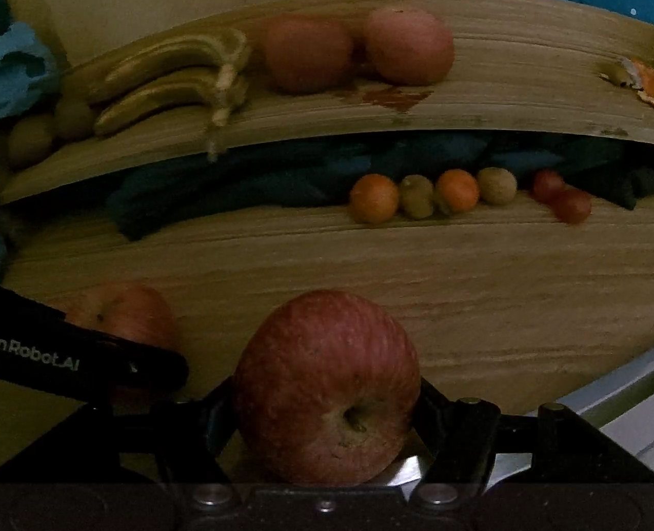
[request] From where the camera sits, does pixel (397, 391) lie nearer than pixel (256, 278)?
[reply] yes
[request] Could you estimate how far pixel (286, 42) is from the camera? Give it in metres.
[reply] approx. 0.227m
[request] If you stretched a string from pixel (286, 42) straight to pixel (397, 391), how long would it be? Give it in metres.
[reply] approx. 0.228m
[request] How far is pixel (287, 190) from me, looking through this camera? Give it in metres.
[reply] approx. 0.268m
[request] Pixel (577, 79) — depth? Give it in metres.
[reply] approx. 0.247m
[request] What is the distance between the camera and pixel (259, 223)? Give it in metres.
[reply] approx. 0.271m
[request] Measure the straight-line distance from pixel (287, 190) to pixel (174, 164). Give it in metres.
[reply] approx. 0.085m
